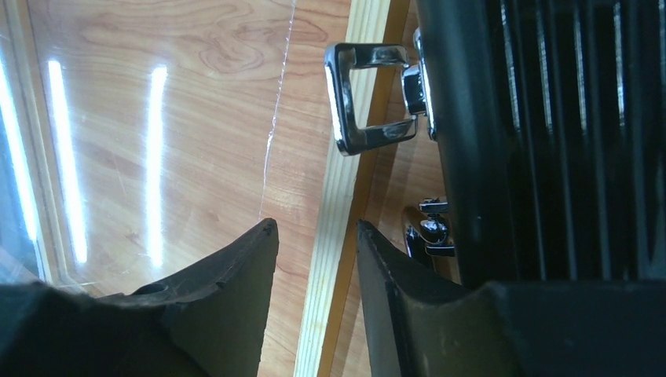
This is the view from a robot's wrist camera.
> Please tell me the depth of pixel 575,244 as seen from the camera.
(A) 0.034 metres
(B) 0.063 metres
(B)
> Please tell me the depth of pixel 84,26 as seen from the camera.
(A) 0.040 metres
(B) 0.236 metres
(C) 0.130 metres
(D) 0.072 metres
(B)
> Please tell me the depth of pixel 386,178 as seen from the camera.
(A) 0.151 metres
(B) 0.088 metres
(A)
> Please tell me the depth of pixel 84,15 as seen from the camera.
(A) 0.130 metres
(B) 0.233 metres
(B)
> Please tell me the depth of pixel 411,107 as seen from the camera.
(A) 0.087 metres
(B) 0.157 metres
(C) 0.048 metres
(A)
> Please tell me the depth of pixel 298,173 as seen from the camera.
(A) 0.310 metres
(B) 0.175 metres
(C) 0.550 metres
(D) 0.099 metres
(B)
